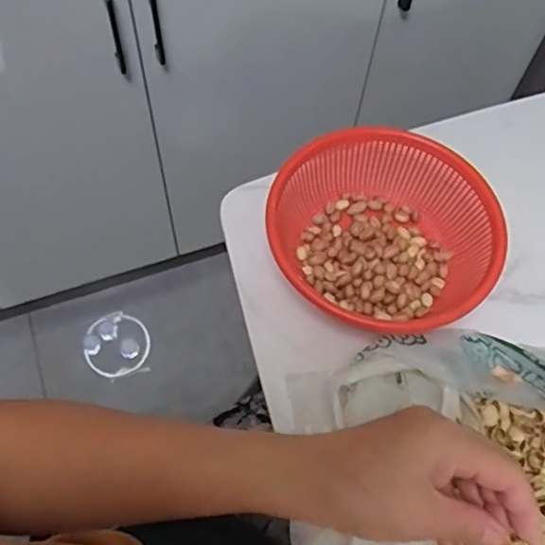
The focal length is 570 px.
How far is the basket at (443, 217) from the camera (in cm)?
45.4
